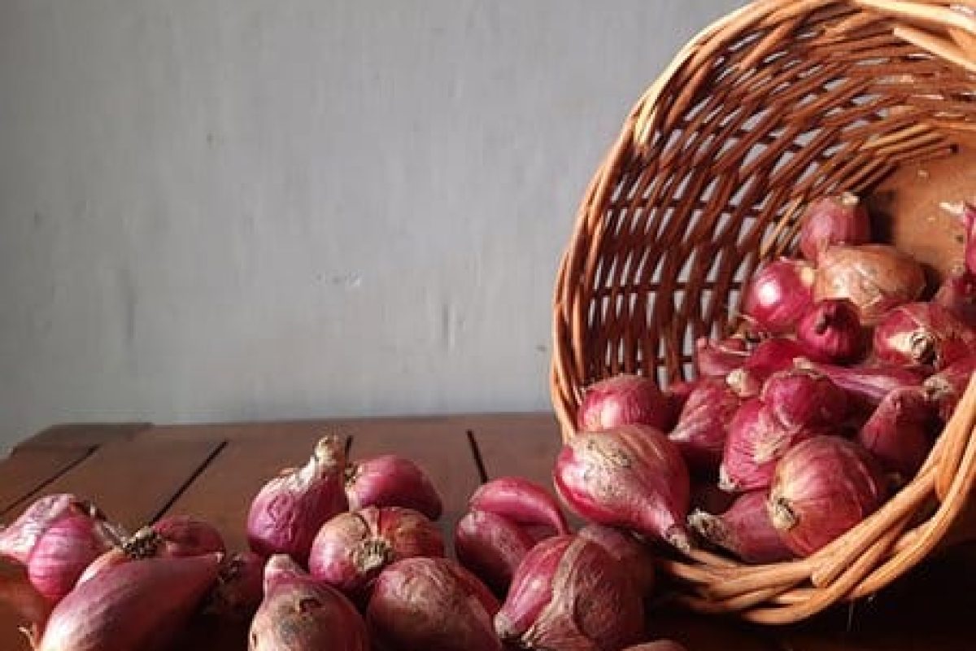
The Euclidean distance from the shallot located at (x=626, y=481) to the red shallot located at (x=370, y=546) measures 0.073 m.
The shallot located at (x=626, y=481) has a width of 0.029 m.
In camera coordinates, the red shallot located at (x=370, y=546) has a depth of 0.458 m.
